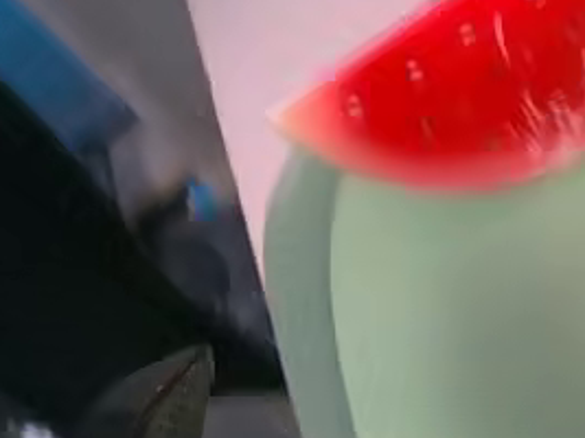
the point at [555, 327] z distance from camera: 0.237 m
the point at [551, 244] to the point at [345, 347] dist: 0.073 m
the point at [551, 244] distance from lens: 0.250 m
depth reading for the point at [345, 347]: 0.275 m
shallower of the point at [483, 44] and the point at [369, 9]: The point at [483, 44]
the point at [362, 25] camera depth: 0.346 m
